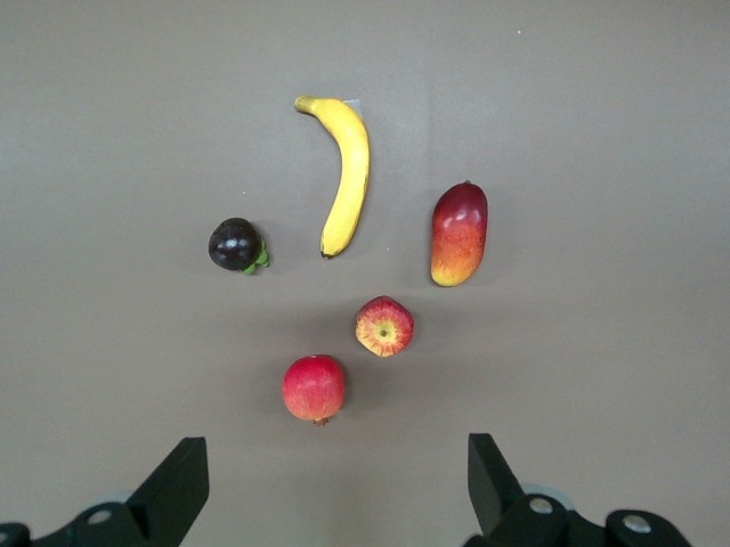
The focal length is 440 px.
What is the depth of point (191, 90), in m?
0.527
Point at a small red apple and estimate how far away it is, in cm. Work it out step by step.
Location: (383, 327)
Edge pixels: (364, 306), (405, 347)
Span in pixels = √((405 - 364)² + (347 - 306)²) = 58 px
Physical span ≈ 6.7 cm
Depth = focal length × physical span / span in pixels = 440 × 6.7 / 58 = 50.8 cm
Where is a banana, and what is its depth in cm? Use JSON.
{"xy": [340, 120], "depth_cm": 49.6}
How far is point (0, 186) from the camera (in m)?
0.548
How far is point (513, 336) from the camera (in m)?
0.566
